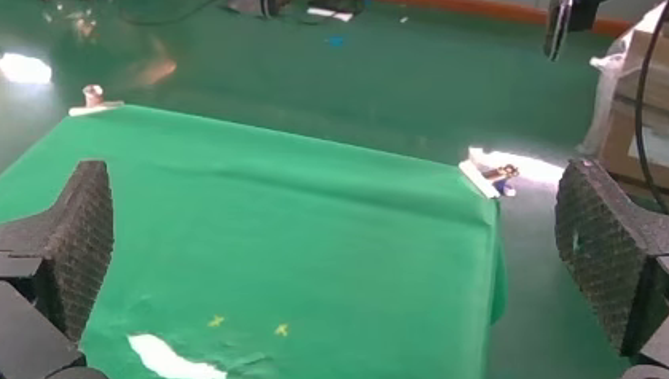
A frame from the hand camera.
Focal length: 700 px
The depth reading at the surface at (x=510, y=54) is 2.88 meters.
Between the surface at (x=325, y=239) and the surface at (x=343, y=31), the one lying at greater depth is the surface at (x=343, y=31).
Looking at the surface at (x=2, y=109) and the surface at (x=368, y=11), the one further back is the surface at (x=368, y=11).
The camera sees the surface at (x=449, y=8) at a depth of 3.25 meters.
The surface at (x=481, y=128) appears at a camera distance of 2.41 meters.
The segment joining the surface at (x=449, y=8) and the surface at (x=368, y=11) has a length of 0.39 meters.
